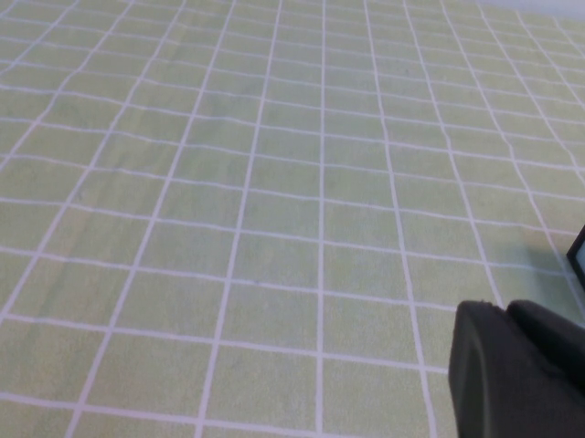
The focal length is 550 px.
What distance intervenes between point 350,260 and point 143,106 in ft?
0.666

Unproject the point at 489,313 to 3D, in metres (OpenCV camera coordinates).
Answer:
(0.037, 0.016, 0.104)

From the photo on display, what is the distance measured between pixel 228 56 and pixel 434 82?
7.34 inches

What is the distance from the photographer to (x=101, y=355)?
0.798 feet

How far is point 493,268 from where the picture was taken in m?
0.319

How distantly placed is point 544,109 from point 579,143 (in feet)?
0.185

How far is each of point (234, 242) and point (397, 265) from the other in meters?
0.092

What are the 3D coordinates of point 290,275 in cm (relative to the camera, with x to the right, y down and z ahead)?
(0.0, 2.6, 29.5)

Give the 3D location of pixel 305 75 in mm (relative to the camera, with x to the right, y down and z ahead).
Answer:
(14, -133, 482)

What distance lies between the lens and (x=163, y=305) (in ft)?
0.881

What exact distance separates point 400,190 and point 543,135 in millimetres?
161

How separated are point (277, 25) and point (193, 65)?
0.133 m

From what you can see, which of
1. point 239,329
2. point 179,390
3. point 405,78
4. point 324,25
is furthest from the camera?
point 324,25

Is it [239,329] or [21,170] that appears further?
[21,170]

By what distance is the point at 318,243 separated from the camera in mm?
317

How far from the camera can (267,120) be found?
0.414 metres

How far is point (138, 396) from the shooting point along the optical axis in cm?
23.1

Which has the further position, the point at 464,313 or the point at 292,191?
the point at 292,191

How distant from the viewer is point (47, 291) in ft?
0.874

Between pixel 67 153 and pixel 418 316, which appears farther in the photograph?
pixel 67 153

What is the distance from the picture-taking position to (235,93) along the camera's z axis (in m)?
0.440

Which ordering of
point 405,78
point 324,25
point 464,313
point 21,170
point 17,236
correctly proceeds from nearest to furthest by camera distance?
1. point 464,313
2. point 17,236
3. point 21,170
4. point 405,78
5. point 324,25

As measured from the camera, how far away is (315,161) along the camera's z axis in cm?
38.2
